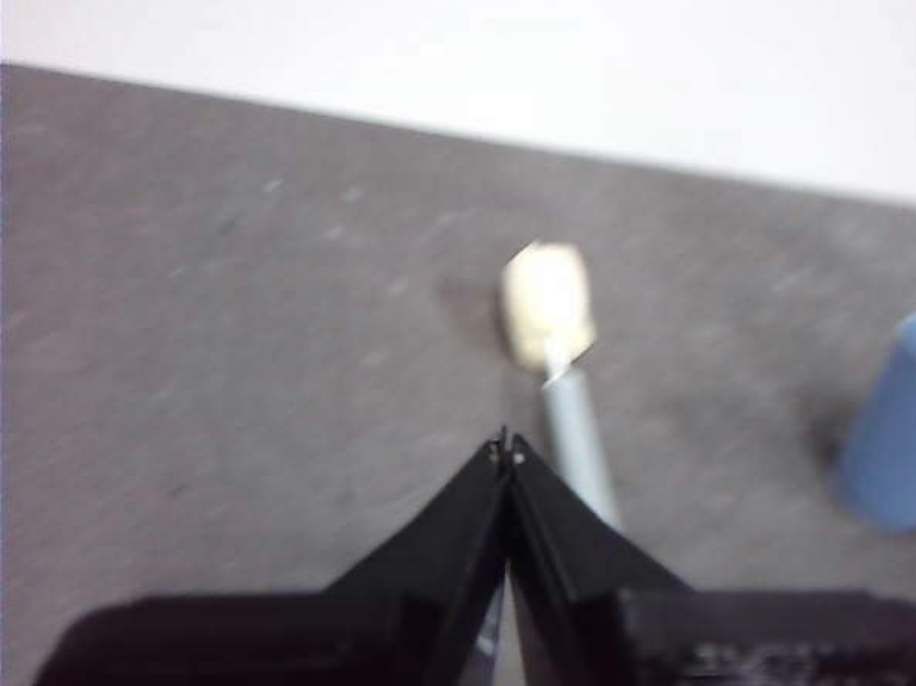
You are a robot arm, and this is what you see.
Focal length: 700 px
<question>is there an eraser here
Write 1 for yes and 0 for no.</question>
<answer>0</answer>
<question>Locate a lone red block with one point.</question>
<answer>There isn't a lone red block in this view.</answer>
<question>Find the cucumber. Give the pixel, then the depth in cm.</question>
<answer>I can't answer that: there isn't a cucumber in the photo.</answer>
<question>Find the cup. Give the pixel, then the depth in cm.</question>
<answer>column 915, row 417, 38.7 centimeters</answer>
